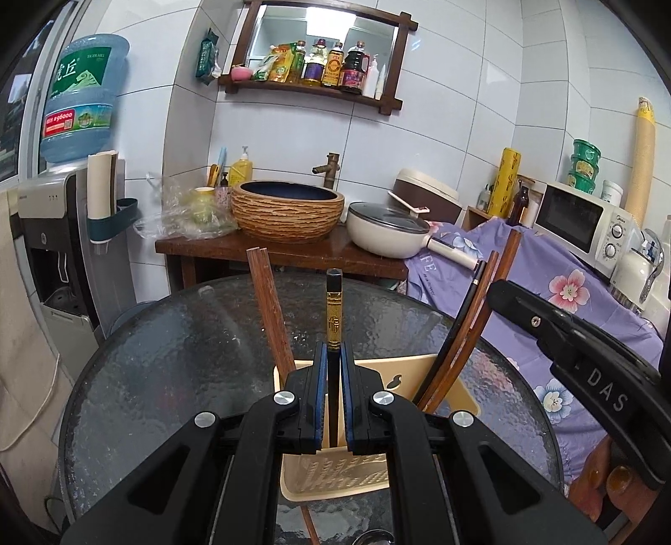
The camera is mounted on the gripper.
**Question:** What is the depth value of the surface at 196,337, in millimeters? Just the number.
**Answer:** 373

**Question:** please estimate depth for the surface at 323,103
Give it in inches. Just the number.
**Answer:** 35.4

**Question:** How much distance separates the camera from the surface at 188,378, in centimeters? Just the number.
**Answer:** 29.9

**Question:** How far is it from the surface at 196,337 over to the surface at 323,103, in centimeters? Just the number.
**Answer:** 101.3

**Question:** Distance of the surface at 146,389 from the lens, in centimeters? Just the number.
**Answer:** 25.8

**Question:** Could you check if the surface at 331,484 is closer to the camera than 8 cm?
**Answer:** no

